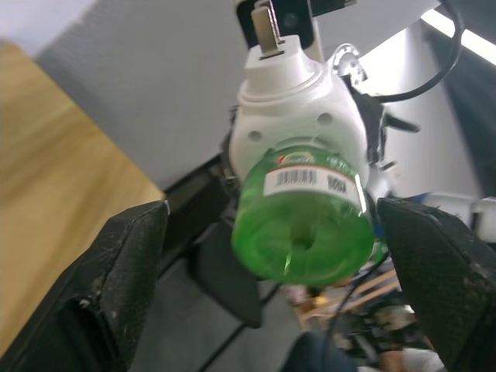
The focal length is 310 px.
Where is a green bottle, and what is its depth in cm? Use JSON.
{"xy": [304, 232], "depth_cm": 9.5}
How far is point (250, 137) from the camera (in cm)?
11.9
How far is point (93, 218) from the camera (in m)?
0.342
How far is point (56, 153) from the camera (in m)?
0.358
